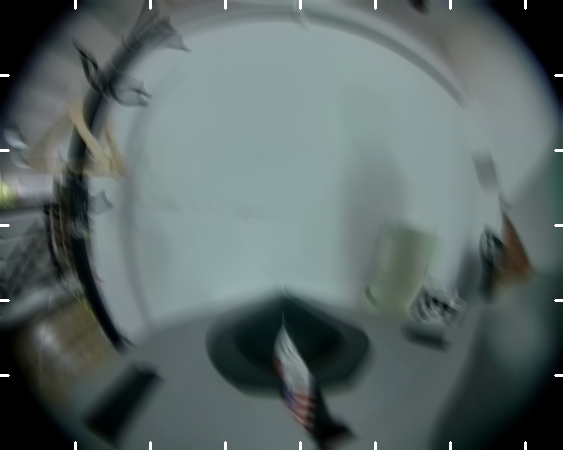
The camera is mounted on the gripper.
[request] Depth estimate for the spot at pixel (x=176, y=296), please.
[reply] 37.3 cm
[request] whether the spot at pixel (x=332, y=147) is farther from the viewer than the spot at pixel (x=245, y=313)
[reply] Yes
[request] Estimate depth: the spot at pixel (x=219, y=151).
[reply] 31.8 cm
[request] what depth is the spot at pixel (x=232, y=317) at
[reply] 6.6 cm
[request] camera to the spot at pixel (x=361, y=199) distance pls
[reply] 33.8 cm
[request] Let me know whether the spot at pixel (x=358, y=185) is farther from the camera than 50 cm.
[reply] No
